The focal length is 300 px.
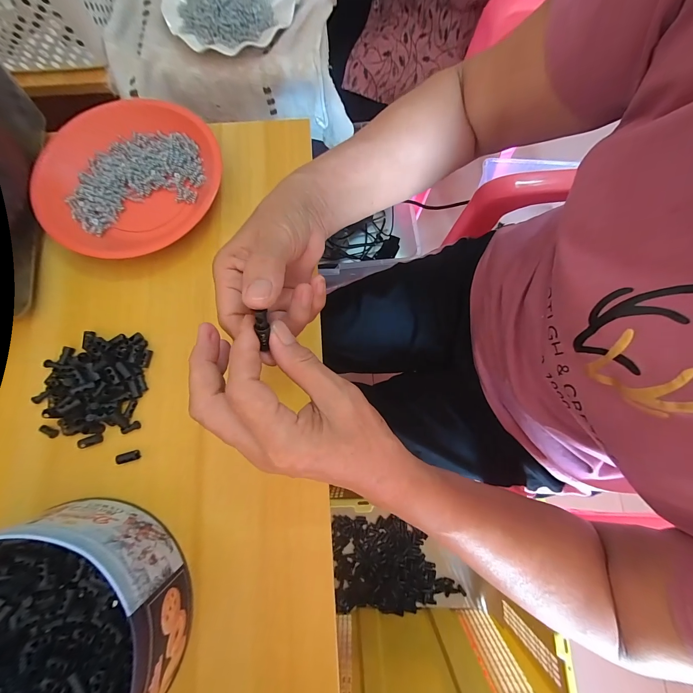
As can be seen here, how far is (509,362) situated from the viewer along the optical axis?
32.5 cm

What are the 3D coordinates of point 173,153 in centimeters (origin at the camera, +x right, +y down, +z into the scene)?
(-19.8, -22.0, 34.0)

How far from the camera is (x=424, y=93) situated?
0.891 feet

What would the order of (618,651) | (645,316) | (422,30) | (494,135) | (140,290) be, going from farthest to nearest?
1. (422,30)
2. (140,290)
3. (494,135)
4. (618,651)
5. (645,316)

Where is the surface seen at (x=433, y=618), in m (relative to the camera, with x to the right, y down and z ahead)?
(0.196, 0.615, 0.673)

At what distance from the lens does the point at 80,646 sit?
0.758 ft

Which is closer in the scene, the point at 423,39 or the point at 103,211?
the point at 103,211

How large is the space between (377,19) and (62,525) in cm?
84.7

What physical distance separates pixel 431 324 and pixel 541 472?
230 mm

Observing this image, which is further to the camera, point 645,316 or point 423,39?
point 423,39

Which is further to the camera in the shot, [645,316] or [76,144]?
[76,144]

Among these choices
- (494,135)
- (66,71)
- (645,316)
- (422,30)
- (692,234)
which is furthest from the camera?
(422,30)

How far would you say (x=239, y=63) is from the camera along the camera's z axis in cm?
41.1

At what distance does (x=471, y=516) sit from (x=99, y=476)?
0.32m

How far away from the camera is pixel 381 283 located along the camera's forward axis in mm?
454

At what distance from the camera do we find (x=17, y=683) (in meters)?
0.22

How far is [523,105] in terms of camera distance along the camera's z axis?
0.779 feet

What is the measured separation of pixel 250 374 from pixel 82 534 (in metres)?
0.19

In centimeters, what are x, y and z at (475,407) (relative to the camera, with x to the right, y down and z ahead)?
(17.4, 8.2, 40.0)

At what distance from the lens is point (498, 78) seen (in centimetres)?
23.3

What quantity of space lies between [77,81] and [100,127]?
0.620 feet

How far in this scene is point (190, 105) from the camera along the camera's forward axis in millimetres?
447

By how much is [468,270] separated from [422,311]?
84mm
